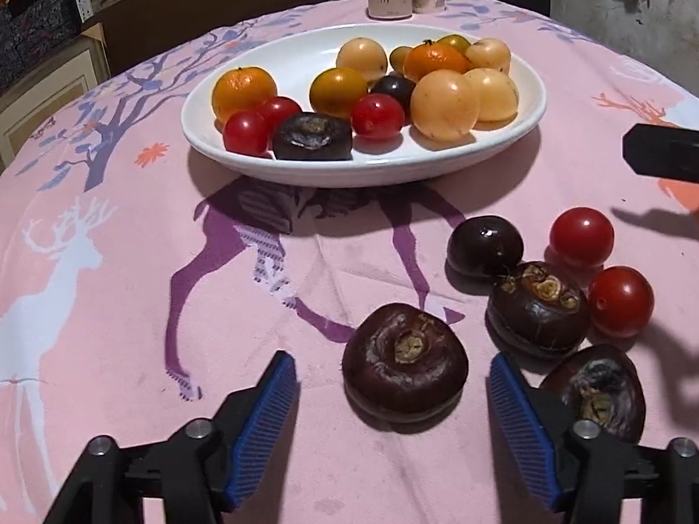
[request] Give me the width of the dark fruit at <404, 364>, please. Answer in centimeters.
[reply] approx. 4.1 cm
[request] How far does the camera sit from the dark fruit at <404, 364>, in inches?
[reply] approx. 4.4 in
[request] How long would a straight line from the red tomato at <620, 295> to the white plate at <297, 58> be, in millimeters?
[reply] approx. 322 mm
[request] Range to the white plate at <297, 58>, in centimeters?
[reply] approx. 29.2 cm
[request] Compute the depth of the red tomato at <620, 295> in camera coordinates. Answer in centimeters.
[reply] approx. 12.0 cm
